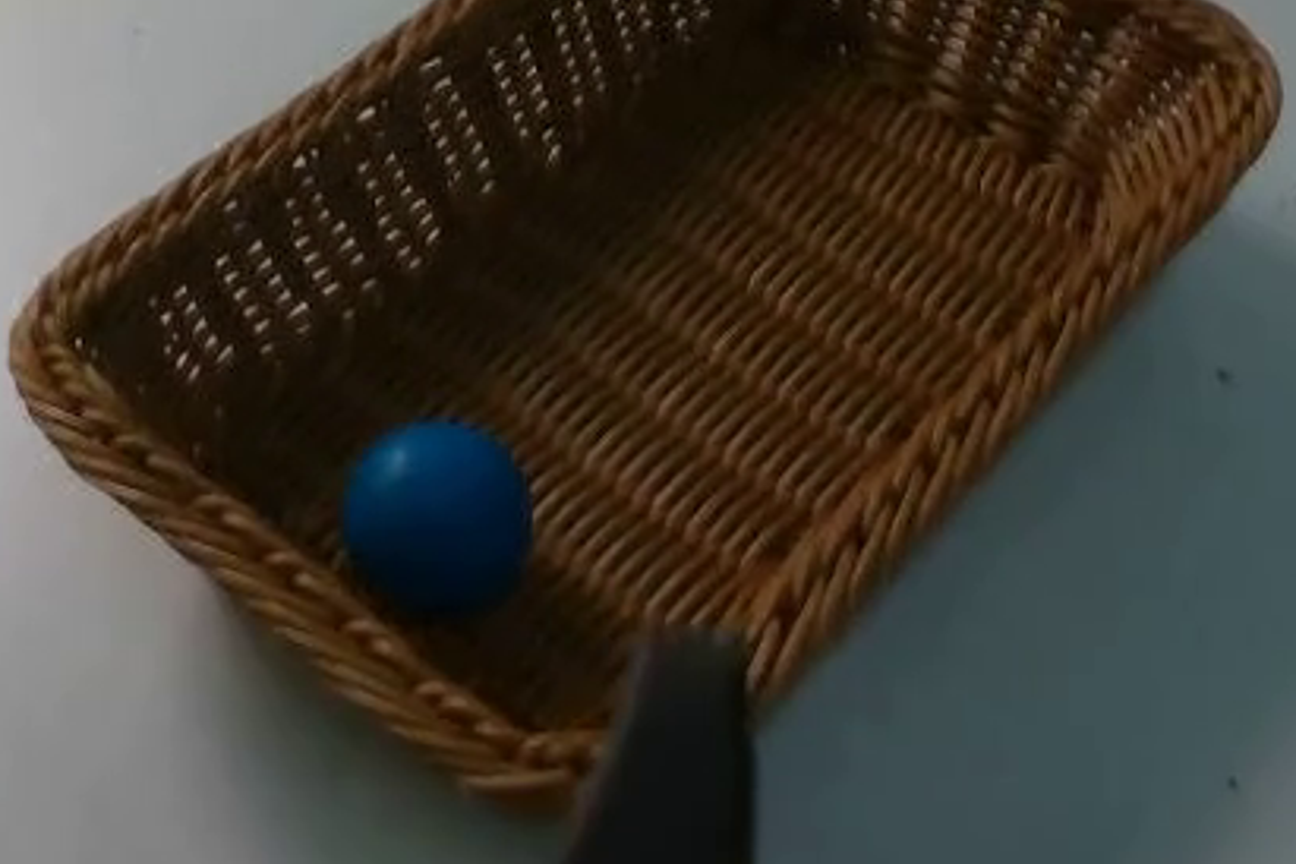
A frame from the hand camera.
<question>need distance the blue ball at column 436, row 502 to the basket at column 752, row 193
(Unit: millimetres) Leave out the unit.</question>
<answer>162</answer>
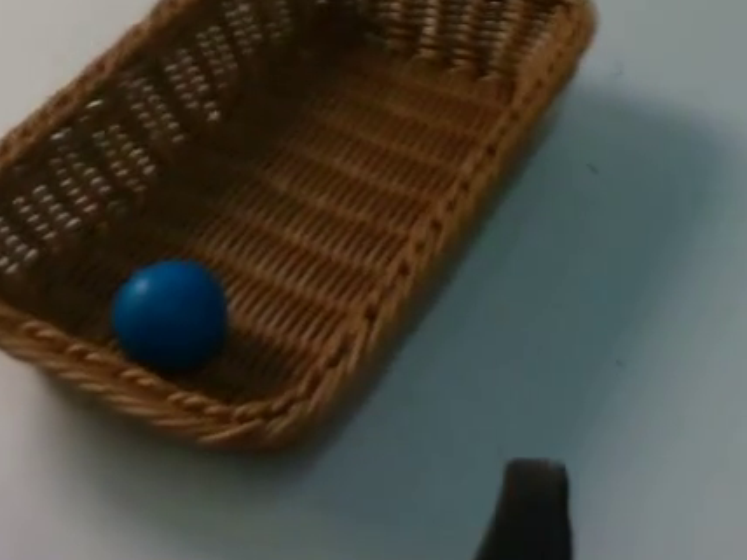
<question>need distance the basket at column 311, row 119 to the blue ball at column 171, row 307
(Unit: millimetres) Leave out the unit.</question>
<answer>162</answer>
